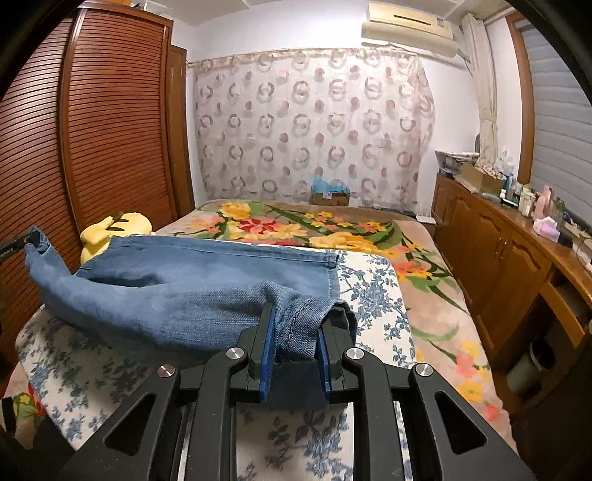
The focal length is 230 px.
estimated 3D distance, pixel 195,90 to pixel 275,96 ... 0.9 m.
depth to pixel 188,81 ... 1.7 m.
distance camera to pixel 400,188 ... 1.9 m.
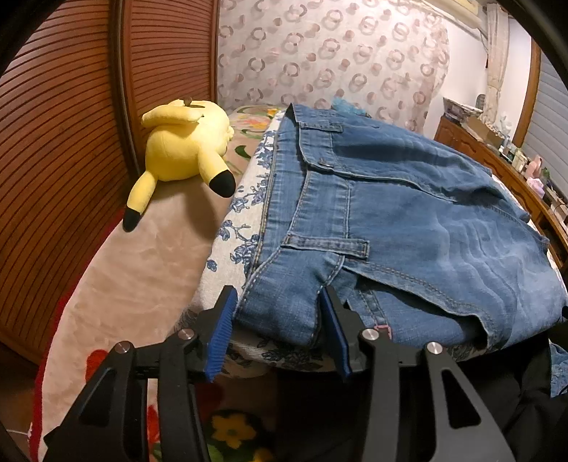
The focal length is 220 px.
estimated 3D distance, pixel 114,245 to pixel 382,191 ... 0.5 m.
depth to pixel 114,245 ... 0.4 m.
distance camera to pixel 382,191 ... 0.2 m.
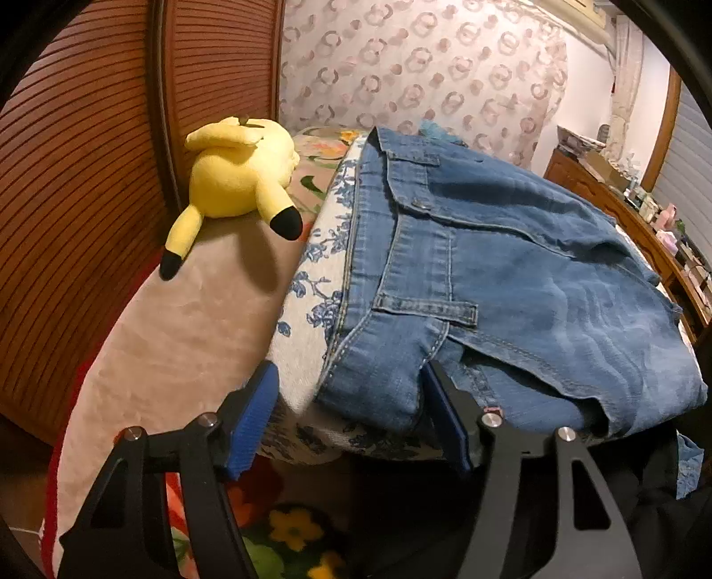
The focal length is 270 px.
estimated 3D distance, pixel 254,170 to pixel 317,331 ... 0.4 m.
depth to pixel 353,121 ... 1.8 m.
